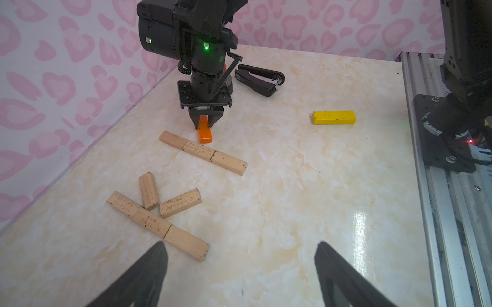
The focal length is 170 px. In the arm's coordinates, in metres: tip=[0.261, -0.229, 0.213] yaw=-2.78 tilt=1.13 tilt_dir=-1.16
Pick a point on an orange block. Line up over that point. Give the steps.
Orange block: at (205, 134)
Going straight down, the gripper lands at: (255, 277)
Gap right in the image ≈ -0.099 m
Gap up in the image ≈ 0.256 m
Image right, in the arm's axes = (cos(yaw), sin(yaw)) = (cos(-2.78), sin(-2.78)) = (-0.935, -0.354)
Image up, in the arm's axes = (-sin(yaw), cos(yaw)) = (0.354, -0.935)
Move = gap right * image right + gap up * image up = -0.099 * (-0.935, -0.354) + 0.256 * (0.354, -0.935) = (0.183, -0.204) m
Target = tip + move = (0.261, -0.229) + (0.183, -0.204) = (0.444, -0.433) m
Length of the move = sqrt(0.183^2 + (-0.204)^2) = 0.274 m
Lined up already (within 0.02 m)? 0.274 >= 0.02, so no
